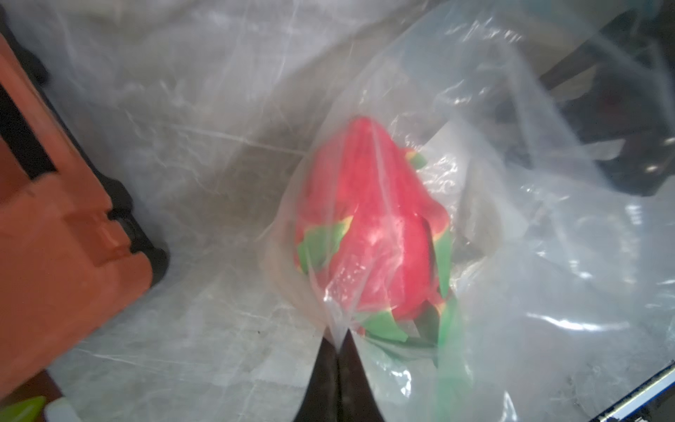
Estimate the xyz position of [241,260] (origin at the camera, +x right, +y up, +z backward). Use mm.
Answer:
(-82, -42, -205)

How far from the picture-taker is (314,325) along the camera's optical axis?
206mm

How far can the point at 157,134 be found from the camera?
0.663ft

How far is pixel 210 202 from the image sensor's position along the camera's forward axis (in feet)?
0.67

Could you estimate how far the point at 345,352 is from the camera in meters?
0.08

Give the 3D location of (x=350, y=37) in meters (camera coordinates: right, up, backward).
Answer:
(0.012, 0.136, -0.200)

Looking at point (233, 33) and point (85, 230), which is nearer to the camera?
point (85, 230)

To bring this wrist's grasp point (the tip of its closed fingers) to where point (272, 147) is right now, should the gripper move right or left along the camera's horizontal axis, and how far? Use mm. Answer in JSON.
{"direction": "left", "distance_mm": 55}

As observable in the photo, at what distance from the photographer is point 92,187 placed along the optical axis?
165mm

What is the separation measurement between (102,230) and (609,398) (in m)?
0.43

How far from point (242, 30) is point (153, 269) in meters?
0.19

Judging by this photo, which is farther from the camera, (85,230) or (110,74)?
(110,74)

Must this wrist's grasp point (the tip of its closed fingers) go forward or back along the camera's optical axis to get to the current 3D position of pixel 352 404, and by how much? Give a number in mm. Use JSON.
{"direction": "back", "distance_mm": 35}

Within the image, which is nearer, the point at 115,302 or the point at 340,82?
the point at 115,302

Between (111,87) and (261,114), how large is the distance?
12.9 cm

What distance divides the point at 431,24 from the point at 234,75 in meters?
0.17

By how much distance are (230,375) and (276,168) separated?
17.5cm

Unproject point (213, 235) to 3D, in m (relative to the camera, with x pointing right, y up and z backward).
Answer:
(-0.106, -0.022, -0.204)

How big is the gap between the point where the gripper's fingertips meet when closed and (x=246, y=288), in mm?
136

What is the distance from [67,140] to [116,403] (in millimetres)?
210

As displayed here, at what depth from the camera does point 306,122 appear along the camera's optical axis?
0.20m

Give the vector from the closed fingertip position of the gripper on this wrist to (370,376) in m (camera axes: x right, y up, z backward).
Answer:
(0.029, -0.082, -0.104)

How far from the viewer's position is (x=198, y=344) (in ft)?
0.68

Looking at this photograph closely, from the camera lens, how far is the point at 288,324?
206mm

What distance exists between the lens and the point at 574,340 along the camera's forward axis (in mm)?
204
